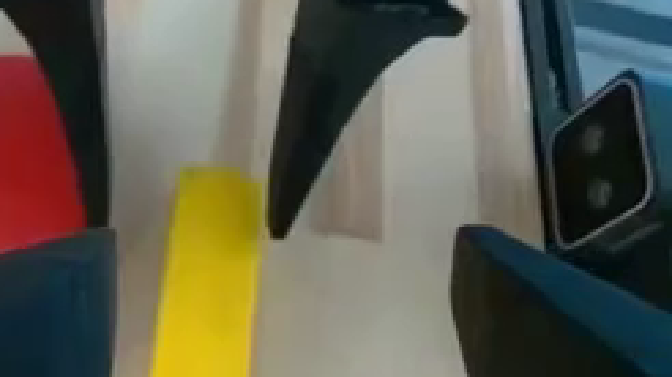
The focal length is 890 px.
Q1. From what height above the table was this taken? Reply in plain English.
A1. The lens's height over the table is 236 millimeters.

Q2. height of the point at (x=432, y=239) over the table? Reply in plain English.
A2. The point at (x=432, y=239) is 0 millimeters above the table.

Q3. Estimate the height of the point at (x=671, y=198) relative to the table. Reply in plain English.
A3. Measured up from the table, the point at (x=671, y=198) is at 56 millimeters.

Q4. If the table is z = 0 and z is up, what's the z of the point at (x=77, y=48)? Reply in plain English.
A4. The point at (x=77, y=48) is 66 millimeters above the table.

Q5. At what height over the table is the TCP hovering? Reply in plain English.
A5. The tool tip's height over the table is 137 millimeters.

